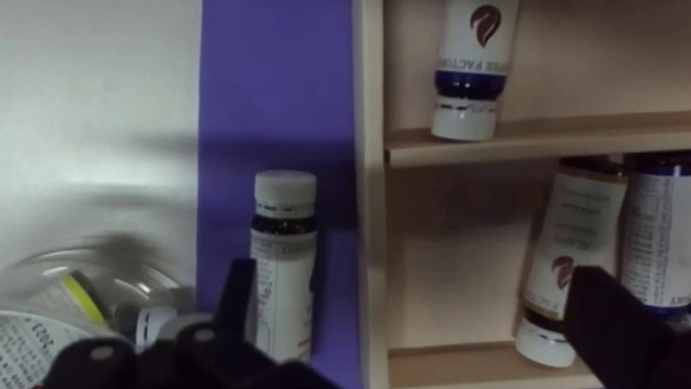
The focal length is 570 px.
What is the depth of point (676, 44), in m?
0.21
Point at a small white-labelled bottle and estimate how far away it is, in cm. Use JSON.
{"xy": [577, 239], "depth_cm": 20.6}
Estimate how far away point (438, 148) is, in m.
0.19
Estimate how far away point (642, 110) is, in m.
0.22
